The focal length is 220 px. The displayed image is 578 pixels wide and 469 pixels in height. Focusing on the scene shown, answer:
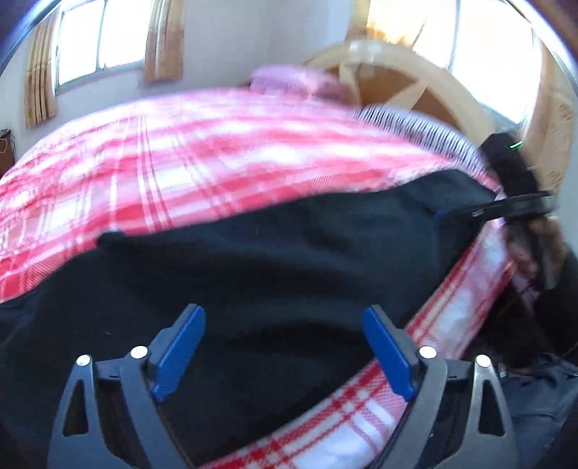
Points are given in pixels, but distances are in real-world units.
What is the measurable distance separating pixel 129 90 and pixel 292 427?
2.37 metres

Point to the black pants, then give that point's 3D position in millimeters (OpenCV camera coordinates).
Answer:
[253,260], at (-21, 10, 157)

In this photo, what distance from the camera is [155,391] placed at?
5.3cm

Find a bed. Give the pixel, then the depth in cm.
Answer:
[188, 162], 28.9 cm

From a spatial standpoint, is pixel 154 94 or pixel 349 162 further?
pixel 154 94

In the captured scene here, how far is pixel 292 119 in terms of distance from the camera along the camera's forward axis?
0.57m

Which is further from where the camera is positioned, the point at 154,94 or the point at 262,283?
the point at 154,94

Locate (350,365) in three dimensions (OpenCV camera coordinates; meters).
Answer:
(0.045, 0.080, 0.128)

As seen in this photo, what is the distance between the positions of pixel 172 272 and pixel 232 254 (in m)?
0.04

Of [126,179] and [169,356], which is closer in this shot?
[169,356]

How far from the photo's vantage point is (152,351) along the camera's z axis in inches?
2.65

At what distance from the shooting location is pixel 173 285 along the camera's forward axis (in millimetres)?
133

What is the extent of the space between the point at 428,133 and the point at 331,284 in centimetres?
87.2

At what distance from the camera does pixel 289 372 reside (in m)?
0.12

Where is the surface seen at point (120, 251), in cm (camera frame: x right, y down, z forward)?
(-11.6, 0.4, 12.8)

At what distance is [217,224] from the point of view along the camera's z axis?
6.86 inches

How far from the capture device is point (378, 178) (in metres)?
0.32

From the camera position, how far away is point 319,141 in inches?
17.28

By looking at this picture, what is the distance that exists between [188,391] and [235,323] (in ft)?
0.17
